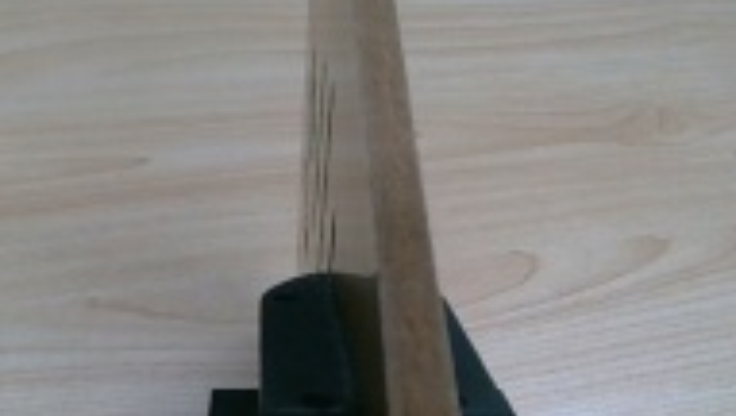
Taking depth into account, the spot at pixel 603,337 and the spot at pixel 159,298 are 5.2 inches apart.
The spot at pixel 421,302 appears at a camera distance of 3.0 inches.
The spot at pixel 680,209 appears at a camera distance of 12.2 inches.
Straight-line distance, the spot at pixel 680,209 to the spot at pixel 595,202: 1.2 inches.
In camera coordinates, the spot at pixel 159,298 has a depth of 9.2 inches.
